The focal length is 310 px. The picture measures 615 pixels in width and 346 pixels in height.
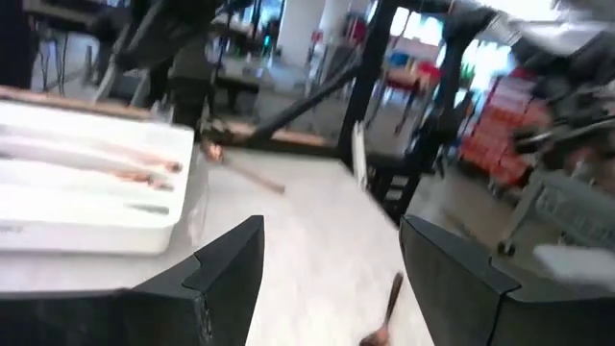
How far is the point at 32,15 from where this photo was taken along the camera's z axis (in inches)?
37.80

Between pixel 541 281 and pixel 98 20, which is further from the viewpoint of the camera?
pixel 98 20

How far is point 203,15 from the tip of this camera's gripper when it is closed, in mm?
260

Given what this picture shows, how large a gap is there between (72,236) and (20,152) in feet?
0.651

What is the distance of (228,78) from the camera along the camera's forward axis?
1.115m

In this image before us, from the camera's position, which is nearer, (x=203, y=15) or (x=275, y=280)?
(x=203, y=15)

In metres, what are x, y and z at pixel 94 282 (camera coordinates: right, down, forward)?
(-0.204, 0.100, 0.292)

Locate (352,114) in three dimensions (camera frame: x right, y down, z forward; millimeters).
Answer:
(96, -139, 709)

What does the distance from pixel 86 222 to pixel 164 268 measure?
0.087 meters

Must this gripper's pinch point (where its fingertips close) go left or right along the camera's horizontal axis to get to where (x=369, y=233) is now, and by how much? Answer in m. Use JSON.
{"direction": "right", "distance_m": 0.084}

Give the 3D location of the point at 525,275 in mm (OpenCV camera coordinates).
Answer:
(46, 21, 66)

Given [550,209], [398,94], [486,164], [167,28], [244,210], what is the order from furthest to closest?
[398,94]
[486,164]
[550,209]
[244,210]
[167,28]

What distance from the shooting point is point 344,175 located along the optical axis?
2.240ft

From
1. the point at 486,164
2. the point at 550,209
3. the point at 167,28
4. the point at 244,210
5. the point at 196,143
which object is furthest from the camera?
the point at 486,164

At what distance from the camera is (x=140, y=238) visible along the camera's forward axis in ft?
1.052

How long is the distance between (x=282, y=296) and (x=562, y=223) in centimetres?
242.5

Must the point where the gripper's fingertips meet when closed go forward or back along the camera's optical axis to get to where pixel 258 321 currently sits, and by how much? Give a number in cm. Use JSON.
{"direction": "forward", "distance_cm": 18.7}

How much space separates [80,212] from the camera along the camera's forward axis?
335 millimetres

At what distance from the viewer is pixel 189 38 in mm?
283

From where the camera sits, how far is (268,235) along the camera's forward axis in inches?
16.65

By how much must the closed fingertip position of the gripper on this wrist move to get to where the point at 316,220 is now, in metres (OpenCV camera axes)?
(0.000, 0.050, 0.379)

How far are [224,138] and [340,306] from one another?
455 mm

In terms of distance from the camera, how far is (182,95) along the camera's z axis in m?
0.595

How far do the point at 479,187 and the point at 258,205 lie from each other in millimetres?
3572

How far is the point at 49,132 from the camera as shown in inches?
17.83

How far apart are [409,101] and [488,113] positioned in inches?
37.67

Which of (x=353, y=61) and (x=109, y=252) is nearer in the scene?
(x=109, y=252)
